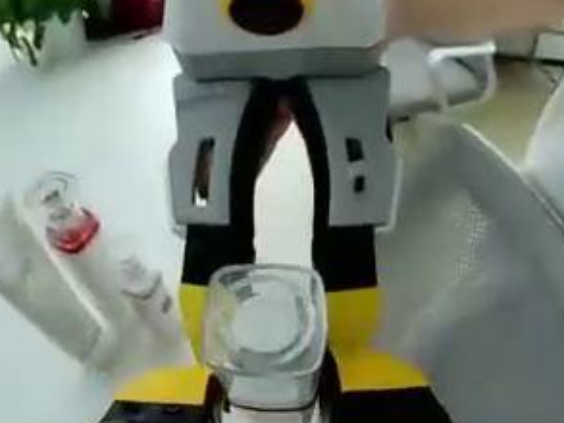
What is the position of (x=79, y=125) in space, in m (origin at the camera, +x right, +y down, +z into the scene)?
(-0.343, -0.141, 0.623)

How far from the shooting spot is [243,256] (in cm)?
14.5

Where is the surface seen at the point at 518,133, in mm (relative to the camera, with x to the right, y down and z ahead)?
(1188, -352, 1761)

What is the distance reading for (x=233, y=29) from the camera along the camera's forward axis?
0.122m

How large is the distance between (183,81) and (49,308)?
0.207 meters

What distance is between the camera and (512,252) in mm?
217

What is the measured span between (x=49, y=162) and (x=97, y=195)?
138 millimetres

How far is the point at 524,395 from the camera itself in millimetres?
185

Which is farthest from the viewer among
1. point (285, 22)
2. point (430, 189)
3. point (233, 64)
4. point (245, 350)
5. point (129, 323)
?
point (129, 323)

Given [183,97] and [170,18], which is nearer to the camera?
[170,18]

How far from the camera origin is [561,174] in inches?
7.48

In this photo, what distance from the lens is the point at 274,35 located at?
0.126 meters

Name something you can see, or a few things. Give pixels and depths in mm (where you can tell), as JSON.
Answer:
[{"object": "white tube", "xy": [35, 275], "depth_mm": 245}, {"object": "small red-capped bottle", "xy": [68, 220], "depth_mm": 270}, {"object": "clear plastic bottle", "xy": [262, 333]}, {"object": "laundry basket", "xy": [524, 323]}, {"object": "small white bottle", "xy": [135, 275], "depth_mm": 281}]

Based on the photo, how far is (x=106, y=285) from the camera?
310 mm

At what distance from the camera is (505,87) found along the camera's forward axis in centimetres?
205.6

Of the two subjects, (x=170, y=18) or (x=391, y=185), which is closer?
(x=170, y=18)

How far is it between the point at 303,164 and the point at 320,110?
1.195 ft

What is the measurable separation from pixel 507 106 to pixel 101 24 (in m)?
1.987
